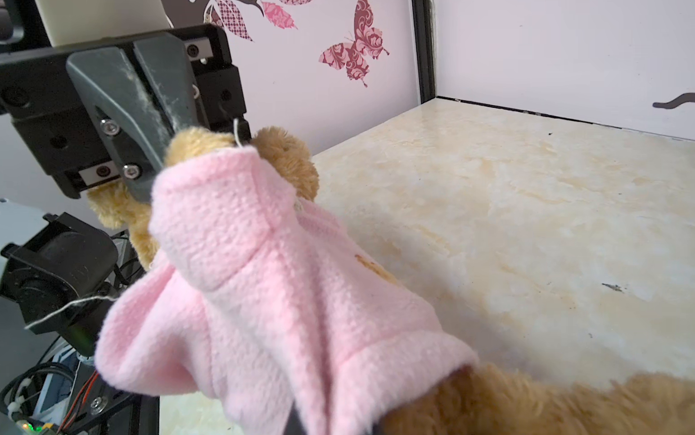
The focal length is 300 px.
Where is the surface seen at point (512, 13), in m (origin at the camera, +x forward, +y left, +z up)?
(0.583, -0.318, 0.371)

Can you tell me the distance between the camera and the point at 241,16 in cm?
56.2

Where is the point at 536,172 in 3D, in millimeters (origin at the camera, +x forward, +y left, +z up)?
(450, -272, 62)

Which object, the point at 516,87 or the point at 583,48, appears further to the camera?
the point at 516,87

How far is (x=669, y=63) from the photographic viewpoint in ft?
1.456

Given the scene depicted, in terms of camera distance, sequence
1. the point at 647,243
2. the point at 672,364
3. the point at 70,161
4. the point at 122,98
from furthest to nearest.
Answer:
the point at 647,243
the point at 672,364
the point at 70,161
the point at 122,98

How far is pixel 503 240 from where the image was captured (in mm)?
364

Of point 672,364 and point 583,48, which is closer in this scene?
point 672,364

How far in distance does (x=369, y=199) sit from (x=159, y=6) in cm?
37.9

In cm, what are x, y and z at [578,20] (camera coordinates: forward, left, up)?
(50.4, -38.1, 30.6)

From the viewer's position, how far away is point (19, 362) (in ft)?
1.239

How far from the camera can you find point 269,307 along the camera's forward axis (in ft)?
0.233

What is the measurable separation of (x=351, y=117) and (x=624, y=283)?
602 millimetres

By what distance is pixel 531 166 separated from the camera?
462 mm

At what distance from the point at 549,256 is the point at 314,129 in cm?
54.5

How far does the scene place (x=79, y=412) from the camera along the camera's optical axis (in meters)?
0.297

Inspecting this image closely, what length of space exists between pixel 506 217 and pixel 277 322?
38.7cm

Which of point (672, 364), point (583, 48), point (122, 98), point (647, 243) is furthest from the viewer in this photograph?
point (583, 48)

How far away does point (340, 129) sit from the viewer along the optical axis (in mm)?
756

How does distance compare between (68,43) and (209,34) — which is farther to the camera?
(209,34)

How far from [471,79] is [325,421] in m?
0.792

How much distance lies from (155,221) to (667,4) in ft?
2.147

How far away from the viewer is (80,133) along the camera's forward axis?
0.433 ft
